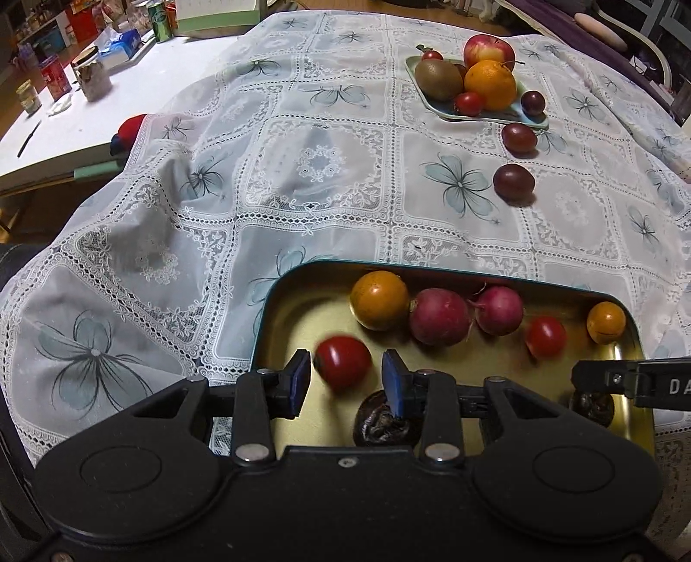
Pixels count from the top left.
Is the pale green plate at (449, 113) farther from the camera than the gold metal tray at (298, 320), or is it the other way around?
the pale green plate
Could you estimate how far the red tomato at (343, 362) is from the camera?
17.9cm
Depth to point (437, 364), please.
21.1cm
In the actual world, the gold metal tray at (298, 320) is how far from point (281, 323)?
1.2cm
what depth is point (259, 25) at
57.5cm
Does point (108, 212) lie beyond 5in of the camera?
yes
